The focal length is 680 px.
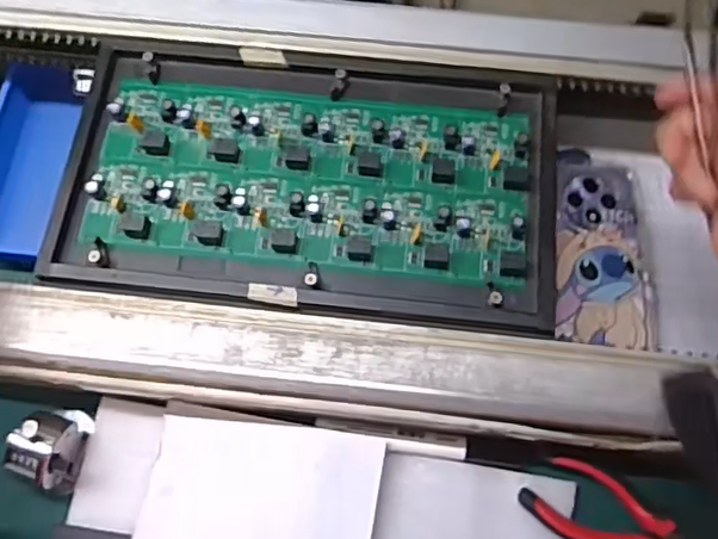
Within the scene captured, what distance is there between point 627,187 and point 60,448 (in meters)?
0.457

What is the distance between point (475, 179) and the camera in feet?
1.540

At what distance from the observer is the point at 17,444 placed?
412mm

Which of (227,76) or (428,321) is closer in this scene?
(428,321)

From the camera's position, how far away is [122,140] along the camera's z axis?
1.582ft

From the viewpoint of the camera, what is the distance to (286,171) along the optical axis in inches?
18.61

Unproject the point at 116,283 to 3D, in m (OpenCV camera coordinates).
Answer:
(-0.158, 0.009, 0.442)

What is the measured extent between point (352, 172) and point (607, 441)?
0.237 meters

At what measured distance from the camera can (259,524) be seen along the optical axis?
428 millimetres

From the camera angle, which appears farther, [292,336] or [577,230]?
[577,230]

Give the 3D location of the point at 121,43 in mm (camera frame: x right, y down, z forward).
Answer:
(-182, -173, 520)

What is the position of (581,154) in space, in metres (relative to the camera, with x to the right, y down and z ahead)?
(0.187, -0.097, 0.572)

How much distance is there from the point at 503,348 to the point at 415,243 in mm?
90

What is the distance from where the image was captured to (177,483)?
1.415ft

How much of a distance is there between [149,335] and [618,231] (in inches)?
14.15

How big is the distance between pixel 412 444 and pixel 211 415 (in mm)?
132

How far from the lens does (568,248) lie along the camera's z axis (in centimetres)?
52.1

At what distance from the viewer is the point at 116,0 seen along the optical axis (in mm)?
525

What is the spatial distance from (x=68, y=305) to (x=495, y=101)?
12.70 inches

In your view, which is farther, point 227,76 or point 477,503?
point 227,76

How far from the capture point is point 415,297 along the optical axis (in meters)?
0.437
